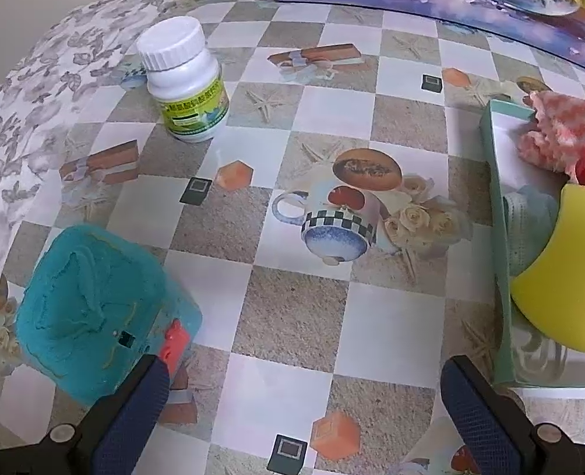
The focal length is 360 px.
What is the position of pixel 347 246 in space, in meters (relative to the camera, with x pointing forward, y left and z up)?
(0.244, -0.038, -0.006)

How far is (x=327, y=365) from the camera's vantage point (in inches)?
8.27

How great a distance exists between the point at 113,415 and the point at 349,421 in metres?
0.16

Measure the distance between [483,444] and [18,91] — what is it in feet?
2.12

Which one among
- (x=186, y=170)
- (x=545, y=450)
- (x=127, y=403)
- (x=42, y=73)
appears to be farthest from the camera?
(x=42, y=73)

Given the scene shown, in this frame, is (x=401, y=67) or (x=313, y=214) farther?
(x=401, y=67)

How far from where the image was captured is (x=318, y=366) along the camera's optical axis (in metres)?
0.21

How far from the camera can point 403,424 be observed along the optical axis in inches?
7.44

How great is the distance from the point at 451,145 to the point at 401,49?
5.58 inches

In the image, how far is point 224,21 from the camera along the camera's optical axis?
39.3 centimetres

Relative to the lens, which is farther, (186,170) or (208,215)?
(186,170)

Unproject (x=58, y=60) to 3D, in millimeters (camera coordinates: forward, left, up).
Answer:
(418, 363, 281)

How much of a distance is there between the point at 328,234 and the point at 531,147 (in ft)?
0.64

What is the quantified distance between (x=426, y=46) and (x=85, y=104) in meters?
0.39

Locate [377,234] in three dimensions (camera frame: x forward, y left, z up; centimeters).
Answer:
(24.5, -5.9, 0.3)

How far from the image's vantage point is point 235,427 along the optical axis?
19.7 centimetres

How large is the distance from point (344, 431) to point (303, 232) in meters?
0.14

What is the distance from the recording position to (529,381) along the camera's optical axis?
0.599 feet

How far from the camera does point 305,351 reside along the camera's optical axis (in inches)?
8.47

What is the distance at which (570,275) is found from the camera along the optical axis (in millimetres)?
167

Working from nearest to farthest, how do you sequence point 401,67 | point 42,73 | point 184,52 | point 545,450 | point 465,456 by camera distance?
point 545,450, point 465,456, point 184,52, point 401,67, point 42,73

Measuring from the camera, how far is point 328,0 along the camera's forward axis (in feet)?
1.27

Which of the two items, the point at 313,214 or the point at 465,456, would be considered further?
the point at 313,214
